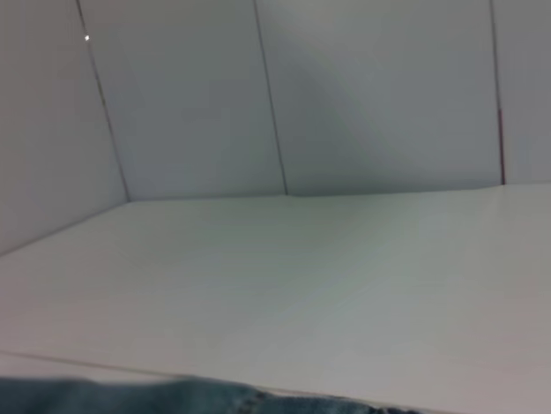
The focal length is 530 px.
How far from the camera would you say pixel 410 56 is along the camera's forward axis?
0.793 metres

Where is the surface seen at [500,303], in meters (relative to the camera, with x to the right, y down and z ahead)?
(0.204, 0.087, 0.484)

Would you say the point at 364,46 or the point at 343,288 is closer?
the point at 343,288

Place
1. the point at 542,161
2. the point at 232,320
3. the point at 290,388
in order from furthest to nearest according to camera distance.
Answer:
the point at 542,161
the point at 232,320
the point at 290,388

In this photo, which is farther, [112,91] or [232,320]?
[112,91]

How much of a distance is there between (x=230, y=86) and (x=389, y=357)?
0.625 meters

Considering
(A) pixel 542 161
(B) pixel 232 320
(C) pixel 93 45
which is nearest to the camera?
(B) pixel 232 320

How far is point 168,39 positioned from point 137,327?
570mm

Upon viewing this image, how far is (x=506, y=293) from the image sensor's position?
49.9 cm

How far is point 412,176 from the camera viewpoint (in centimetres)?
85.4

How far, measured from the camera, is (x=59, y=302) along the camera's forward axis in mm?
677

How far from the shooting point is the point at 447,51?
77.0 cm

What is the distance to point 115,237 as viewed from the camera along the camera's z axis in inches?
36.15

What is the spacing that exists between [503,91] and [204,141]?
52.0 centimetres

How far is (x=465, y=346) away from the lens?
425mm

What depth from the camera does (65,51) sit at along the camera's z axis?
98.5 centimetres

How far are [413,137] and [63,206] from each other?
0.637 metres

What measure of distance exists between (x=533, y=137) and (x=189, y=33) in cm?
57.7

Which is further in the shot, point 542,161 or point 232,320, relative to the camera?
point 542,161

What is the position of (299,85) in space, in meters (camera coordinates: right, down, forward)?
(0.039, -0.200, 0.878)

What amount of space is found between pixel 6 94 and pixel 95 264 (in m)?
0.335

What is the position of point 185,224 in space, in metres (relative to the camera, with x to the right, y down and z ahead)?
(-0.154, 0.030, 0.917)

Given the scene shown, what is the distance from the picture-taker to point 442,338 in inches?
17.46
